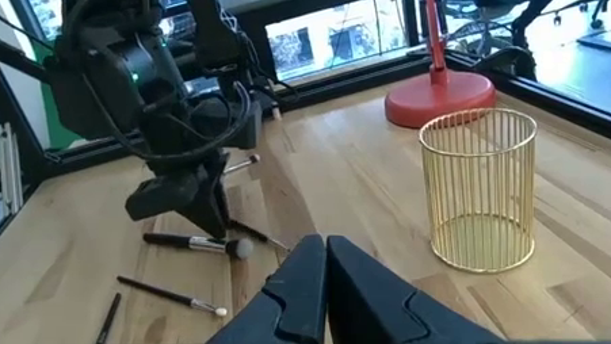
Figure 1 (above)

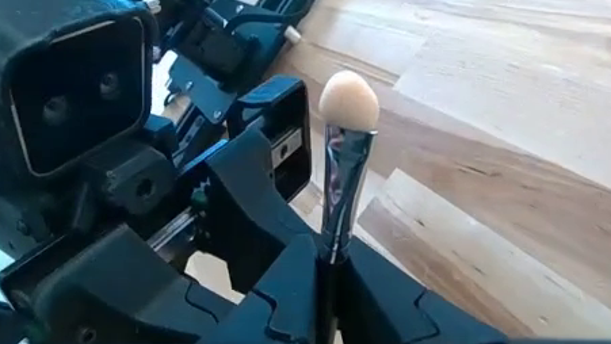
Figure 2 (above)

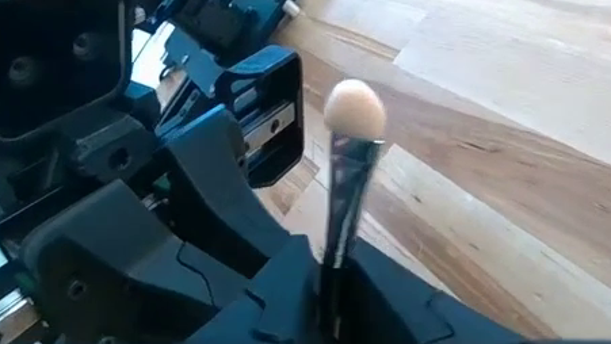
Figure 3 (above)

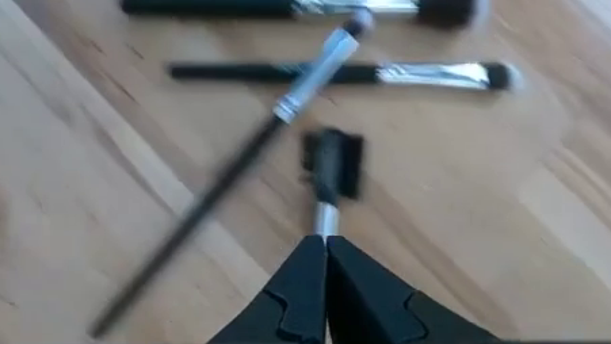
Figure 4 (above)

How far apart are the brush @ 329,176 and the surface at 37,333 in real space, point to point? Approx. 12.4 cm.
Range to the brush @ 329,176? Approx. 16.7 cm.
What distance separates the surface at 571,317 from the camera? Approx. 16.4 cm.
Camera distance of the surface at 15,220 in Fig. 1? Approx. 60.3 cm.
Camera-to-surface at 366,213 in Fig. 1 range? Approx. 43.8 cm.
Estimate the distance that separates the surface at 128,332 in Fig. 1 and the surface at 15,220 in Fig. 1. Approx. 36.8 cm.
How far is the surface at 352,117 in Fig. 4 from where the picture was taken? Approx. 17.3 cm.
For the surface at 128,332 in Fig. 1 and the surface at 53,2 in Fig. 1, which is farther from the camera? The surface at 53,2 in Fig. 1.
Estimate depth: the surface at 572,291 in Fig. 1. Approx. 30.2 cm.
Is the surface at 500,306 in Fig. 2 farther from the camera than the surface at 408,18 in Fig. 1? Nope.
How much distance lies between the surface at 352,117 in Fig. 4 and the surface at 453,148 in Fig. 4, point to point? Approx. 4.0 cm.
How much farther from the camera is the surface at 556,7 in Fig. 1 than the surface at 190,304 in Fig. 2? 351.4 cm.
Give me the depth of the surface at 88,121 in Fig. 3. Approx. 12.1 cm.
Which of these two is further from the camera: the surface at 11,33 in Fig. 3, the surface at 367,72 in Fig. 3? The surface at 367,72 in Fig. 3.
